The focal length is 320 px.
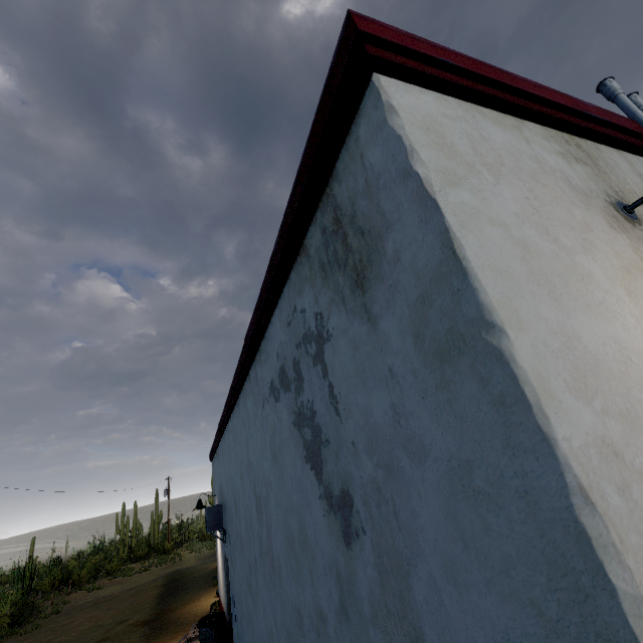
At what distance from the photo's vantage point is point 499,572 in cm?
82

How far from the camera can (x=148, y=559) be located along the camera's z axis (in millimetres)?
34344

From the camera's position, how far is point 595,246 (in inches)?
47.4

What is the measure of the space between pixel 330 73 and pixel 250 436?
3.89 meters

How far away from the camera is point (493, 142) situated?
4.47 ft

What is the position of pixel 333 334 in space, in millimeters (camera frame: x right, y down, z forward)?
(62, 67, 1721)

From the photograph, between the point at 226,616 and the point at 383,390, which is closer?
the point at 383,390

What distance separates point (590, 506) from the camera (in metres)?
0.63

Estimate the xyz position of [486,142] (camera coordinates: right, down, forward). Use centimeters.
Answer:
(69, -75, 134)

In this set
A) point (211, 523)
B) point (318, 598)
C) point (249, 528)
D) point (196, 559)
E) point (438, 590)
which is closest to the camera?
point (438, 590)

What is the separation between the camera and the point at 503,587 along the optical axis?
807mm

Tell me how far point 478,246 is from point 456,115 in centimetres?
79

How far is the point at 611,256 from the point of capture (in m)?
1.21

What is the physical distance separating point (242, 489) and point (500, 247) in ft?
17.0

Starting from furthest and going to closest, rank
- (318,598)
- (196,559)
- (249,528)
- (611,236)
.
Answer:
(196,559) → (249,528) → (318,598) → (611,236)

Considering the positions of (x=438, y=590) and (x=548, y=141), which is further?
(x=548, y=141)

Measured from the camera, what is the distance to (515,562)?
0.77 m

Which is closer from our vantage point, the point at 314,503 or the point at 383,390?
the point at 383,390

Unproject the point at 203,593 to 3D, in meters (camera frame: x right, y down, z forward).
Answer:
(-5.19, 11.94, 14.12)

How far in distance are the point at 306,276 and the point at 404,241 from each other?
1011 millimetres

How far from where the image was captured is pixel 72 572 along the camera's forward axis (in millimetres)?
26250

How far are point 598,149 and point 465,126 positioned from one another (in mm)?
1089

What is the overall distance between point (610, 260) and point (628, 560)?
1019 millimetres
